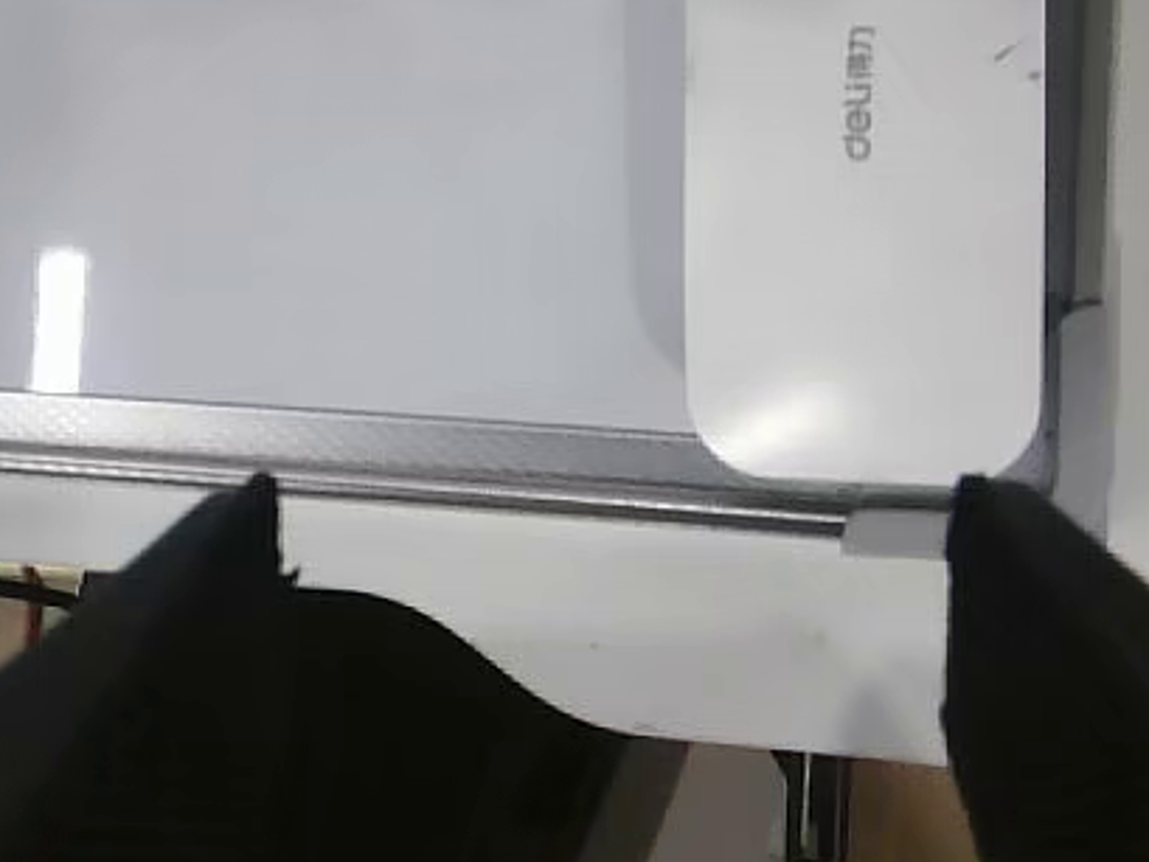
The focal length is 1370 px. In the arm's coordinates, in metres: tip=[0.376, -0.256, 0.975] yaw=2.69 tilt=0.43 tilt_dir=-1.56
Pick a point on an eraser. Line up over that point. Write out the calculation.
Eraser: pixel (866, 99)
Spot straight below the gripper: (733, 396)
Error right in the image ≈ 0.024 m
Error up in the image ≈ 0.052 m
Image right, in the arm's axes = (cos(yaw), sin(yaw)) = (cos(2.69), sin(2.69)) = (-0.900, 0.436)
Image up, in the arm's axes = (-sin(yaw), cos(yaw)) = (-0.436, -0.900)
Move = error right × image right + error up × image up = 0.024 × (-0.900, 0.436) + 0.052 × (-0.436, -0.900) = (-0.044, -0.036) m
Target = tip + move = (0.376, -0.256) + (-0.044, -0.036) = (0.332, -0.292) m
Length of the move = √((-0.044)² + (-0.036)²) = 0.057 m
Lined up before the move (within 0.02 m)? 0.057 ≥ 0.02, so no
